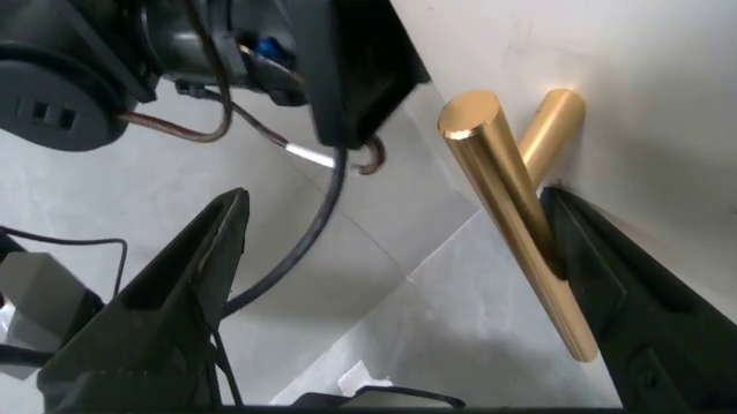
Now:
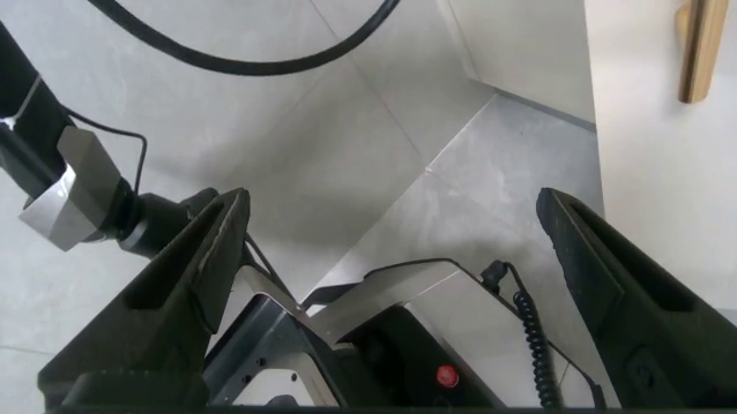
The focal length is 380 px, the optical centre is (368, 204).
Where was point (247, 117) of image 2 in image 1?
hidden
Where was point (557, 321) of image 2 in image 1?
out of view
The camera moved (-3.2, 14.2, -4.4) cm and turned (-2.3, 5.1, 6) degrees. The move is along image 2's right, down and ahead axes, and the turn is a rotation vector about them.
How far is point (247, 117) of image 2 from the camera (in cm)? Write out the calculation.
Match in image 1: hidden, so can't triangulate
Depth by eye ≈ 69.6 cm
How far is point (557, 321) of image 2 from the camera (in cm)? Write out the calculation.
Match in image 1: out of view, so can't triangulate
Depth by eye ≈ 65.2 cm
